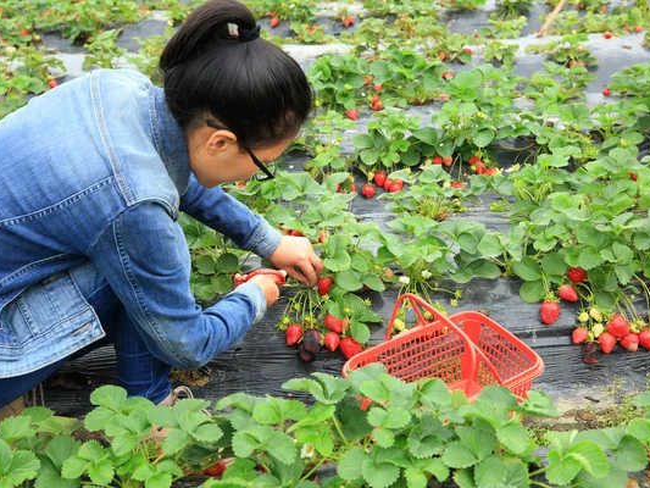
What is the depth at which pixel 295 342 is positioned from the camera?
2.74 metres

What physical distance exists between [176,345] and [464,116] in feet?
7.74

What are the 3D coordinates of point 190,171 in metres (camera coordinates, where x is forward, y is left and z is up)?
(2.07, 0.37, 0.20)

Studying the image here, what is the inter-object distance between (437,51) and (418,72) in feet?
2.10

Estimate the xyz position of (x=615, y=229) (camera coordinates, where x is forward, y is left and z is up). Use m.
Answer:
(2.77, -1.07, 0.05)

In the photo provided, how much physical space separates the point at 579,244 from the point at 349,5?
184 inches

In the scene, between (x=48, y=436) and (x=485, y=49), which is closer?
(x=48, y=436)

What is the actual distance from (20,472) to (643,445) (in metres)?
1.52

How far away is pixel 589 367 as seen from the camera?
279cm

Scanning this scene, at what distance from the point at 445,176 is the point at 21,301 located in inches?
76.5

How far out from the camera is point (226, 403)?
192cm

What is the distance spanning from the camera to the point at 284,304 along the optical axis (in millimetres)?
2853

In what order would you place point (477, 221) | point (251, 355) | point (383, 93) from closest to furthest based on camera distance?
1. point (251, 355)
2. point (477, 221)
3. point (383, 93)

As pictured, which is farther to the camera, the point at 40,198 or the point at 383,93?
the point at 383,93

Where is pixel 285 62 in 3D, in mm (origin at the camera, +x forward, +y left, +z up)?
(1831, 95, 439)

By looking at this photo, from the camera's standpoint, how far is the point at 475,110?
3.73m

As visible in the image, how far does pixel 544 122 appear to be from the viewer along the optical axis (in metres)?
3.95

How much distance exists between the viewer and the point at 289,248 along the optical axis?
261cm

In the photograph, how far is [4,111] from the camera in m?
4.42

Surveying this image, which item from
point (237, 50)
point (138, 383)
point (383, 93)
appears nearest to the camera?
point (237, 50)

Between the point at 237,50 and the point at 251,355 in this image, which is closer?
the point at 237,50

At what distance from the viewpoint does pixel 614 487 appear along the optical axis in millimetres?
1752

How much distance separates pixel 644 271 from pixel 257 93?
1.81 m
